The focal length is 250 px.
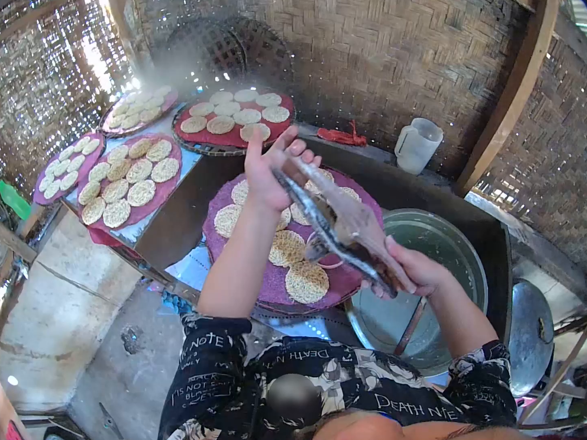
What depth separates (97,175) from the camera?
0.560 metres

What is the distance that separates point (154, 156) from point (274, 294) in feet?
1.630

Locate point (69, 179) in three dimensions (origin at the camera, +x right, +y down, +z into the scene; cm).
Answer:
(-72.0, -13.8, 55.0)

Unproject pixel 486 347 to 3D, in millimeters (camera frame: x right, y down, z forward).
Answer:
(289, 183, 246)

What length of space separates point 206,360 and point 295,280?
0.806 ft

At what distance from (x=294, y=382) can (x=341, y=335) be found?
39.3 cm

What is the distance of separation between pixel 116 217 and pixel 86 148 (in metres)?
0.440

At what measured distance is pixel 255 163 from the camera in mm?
337

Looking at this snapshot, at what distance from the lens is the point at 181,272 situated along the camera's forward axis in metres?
0.663

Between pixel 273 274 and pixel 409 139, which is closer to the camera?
pixel 273 274

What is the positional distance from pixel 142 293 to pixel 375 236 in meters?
1.549

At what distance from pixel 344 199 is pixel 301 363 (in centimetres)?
23.1

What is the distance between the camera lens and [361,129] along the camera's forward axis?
0.827m

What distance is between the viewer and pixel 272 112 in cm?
68.9

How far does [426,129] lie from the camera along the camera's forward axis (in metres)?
0.694

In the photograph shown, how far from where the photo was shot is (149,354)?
44.73 inches

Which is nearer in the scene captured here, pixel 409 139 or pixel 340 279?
pixel 340 279

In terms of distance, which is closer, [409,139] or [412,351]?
[412,351]

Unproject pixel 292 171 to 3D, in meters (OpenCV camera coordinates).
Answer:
(-0.001, -0.070, 0.356)

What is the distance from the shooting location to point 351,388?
24.7cm

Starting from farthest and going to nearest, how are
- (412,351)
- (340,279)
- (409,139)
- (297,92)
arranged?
(297,92) > (409,139) > (412,351) > (340,279)

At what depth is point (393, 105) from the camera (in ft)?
2.279

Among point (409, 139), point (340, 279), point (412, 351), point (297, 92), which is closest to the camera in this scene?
point (340, 279)
